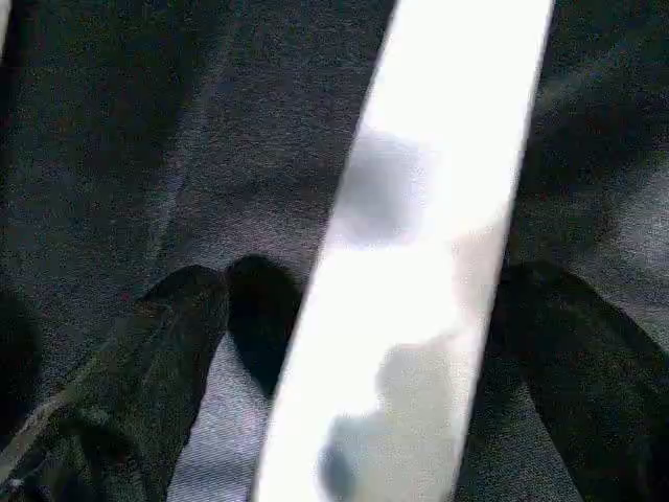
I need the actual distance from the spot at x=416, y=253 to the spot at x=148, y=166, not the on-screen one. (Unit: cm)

About 8.6 cm.

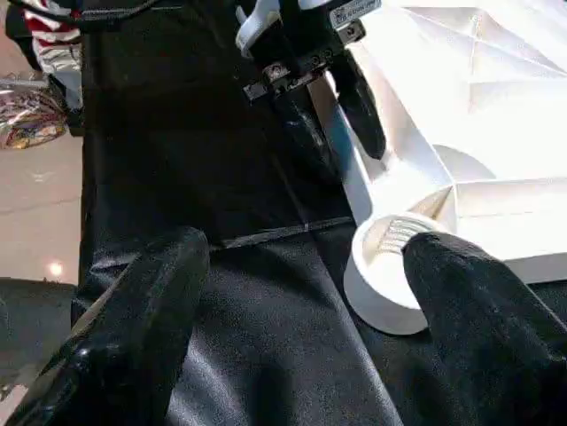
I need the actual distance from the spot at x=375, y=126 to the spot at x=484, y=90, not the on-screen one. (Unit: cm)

About 15.9 cm.

